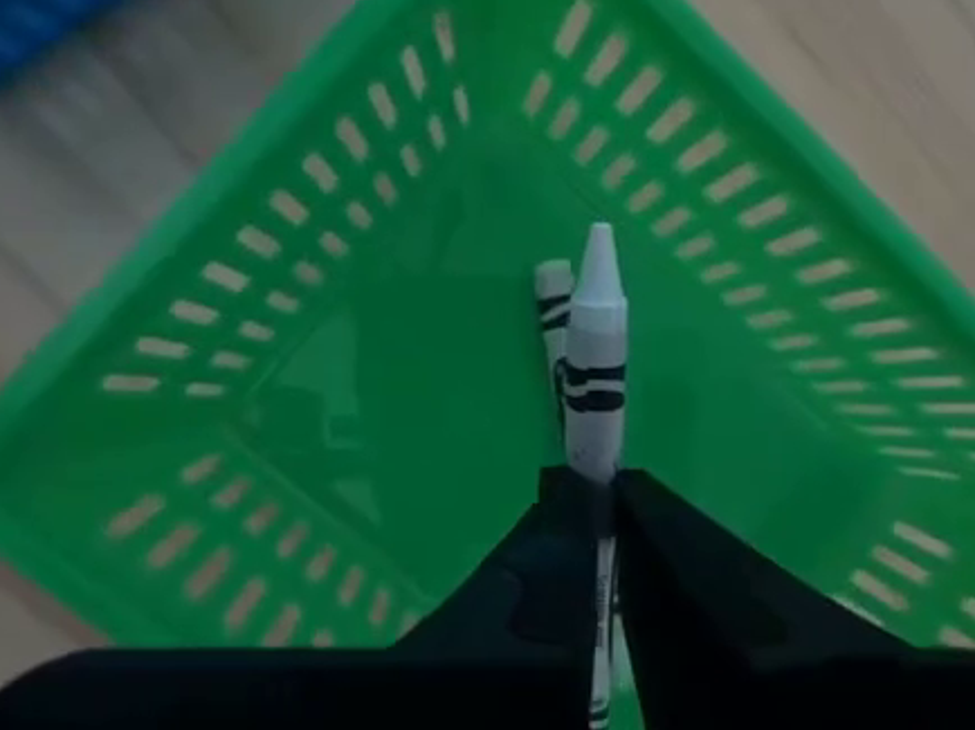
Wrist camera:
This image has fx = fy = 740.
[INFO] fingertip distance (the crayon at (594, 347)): 25 mm
